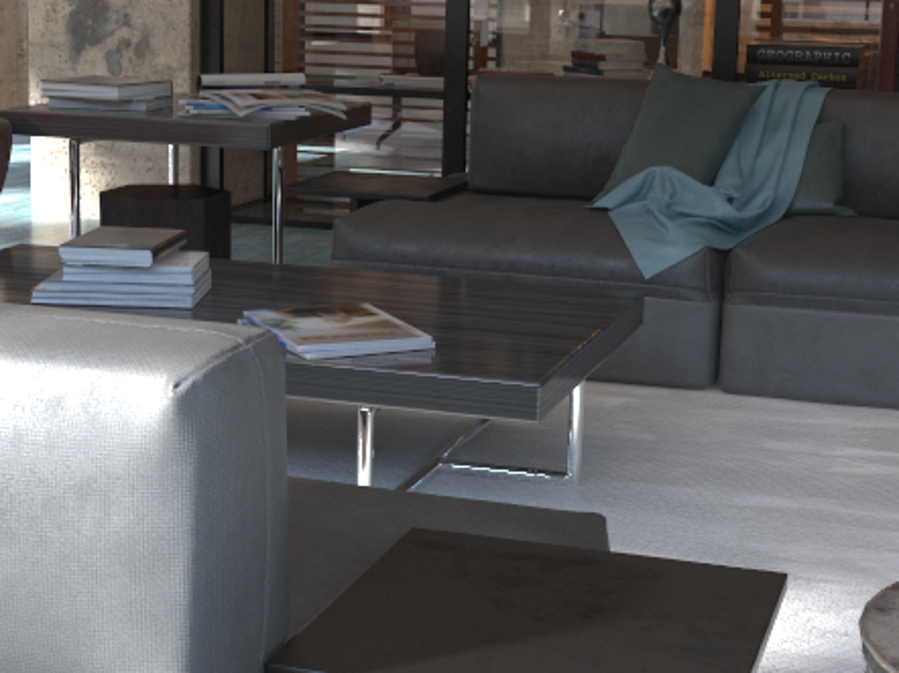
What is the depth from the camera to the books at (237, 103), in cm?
493.1
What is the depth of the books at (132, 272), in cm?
367.0
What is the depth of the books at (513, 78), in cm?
663.0
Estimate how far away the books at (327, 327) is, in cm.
331.7
